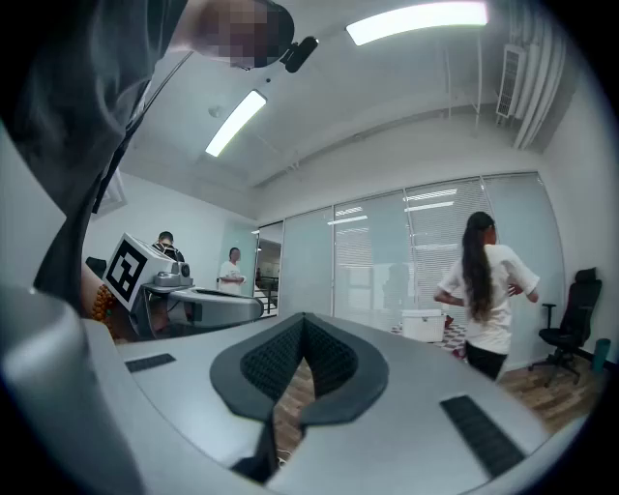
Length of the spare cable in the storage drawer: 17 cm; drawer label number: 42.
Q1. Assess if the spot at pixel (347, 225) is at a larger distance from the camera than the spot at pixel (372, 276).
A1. Yes.

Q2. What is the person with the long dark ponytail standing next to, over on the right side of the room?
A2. The person is standing near a black office chair.

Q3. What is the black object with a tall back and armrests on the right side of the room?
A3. It is an office chair.

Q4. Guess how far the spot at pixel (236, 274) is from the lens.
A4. 2.37 metres.

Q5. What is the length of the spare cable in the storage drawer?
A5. The spare cable is 17 cm long.

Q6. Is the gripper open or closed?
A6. It is open.

